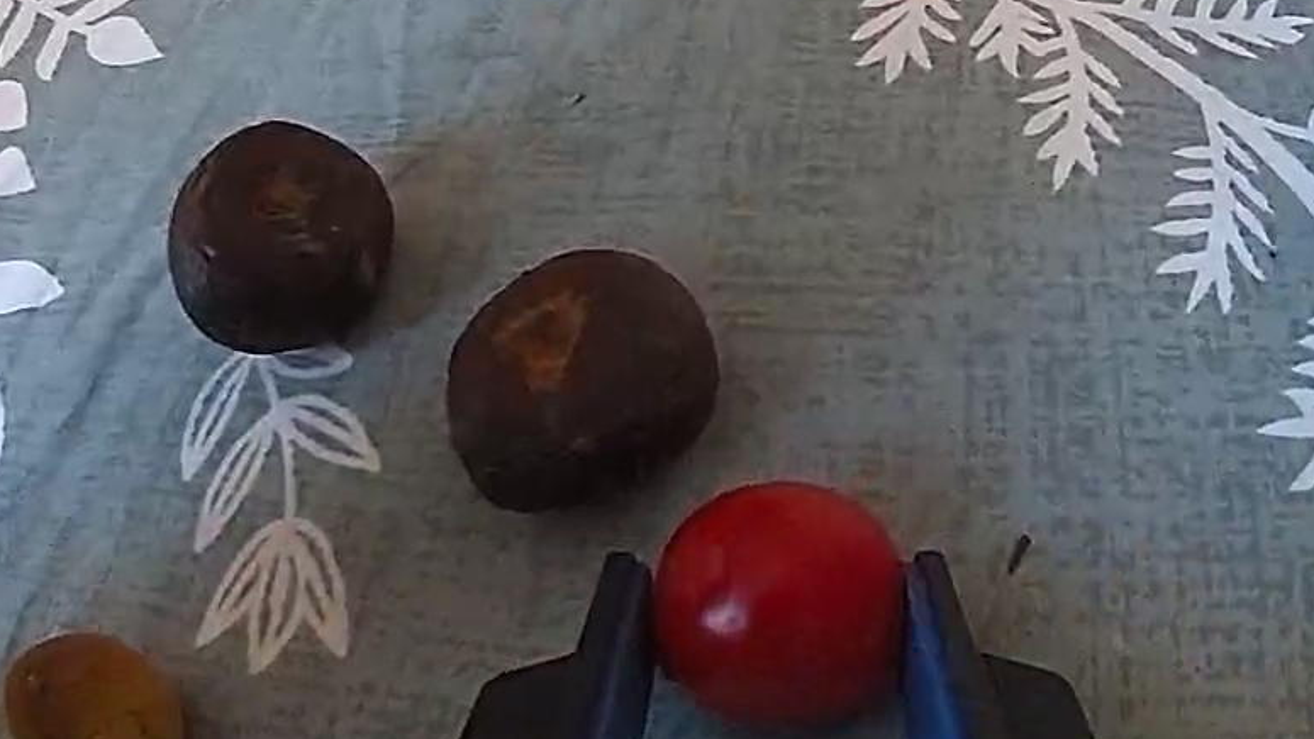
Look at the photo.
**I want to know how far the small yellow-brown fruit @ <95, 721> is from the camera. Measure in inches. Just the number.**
4.4

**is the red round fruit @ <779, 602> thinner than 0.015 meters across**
No

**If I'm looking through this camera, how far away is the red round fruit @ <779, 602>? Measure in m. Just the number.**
0.108

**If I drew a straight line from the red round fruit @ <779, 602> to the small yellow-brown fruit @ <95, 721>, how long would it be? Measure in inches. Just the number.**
3.7

